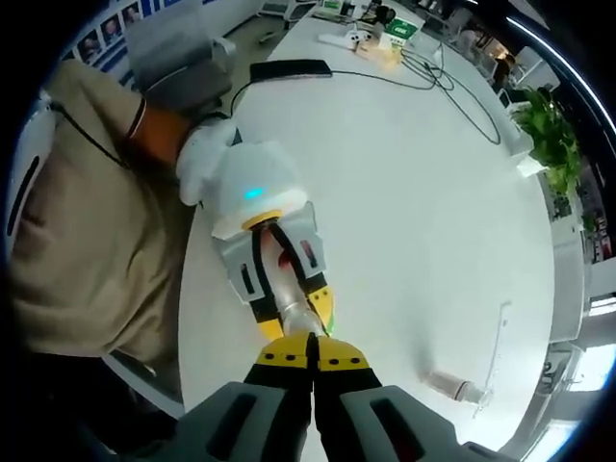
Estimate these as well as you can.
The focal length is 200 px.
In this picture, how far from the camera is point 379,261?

9.8 inches

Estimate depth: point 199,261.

8.2 inches

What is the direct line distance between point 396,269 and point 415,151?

8.4 inches

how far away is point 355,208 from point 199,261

8.0 inches

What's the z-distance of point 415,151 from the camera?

12.1 inches

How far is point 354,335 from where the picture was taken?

8.8 inches

